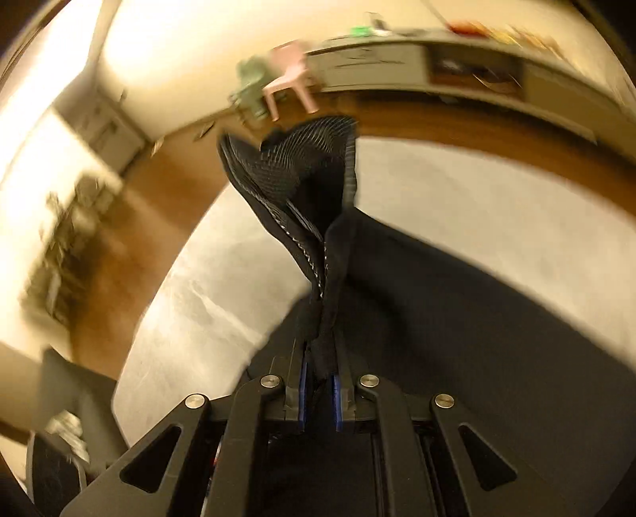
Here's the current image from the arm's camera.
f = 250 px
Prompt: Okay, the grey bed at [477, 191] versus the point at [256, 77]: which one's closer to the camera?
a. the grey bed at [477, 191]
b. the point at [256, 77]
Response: a

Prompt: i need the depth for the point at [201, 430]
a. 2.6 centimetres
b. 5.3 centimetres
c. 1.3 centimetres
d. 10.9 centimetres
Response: b

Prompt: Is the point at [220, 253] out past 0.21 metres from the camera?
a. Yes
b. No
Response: a

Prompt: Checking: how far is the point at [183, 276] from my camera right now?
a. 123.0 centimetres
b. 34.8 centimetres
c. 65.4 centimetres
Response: b

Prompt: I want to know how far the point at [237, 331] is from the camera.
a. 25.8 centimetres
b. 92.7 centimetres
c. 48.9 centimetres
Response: a

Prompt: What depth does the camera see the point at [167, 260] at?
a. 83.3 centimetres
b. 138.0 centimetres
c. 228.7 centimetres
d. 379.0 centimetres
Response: b

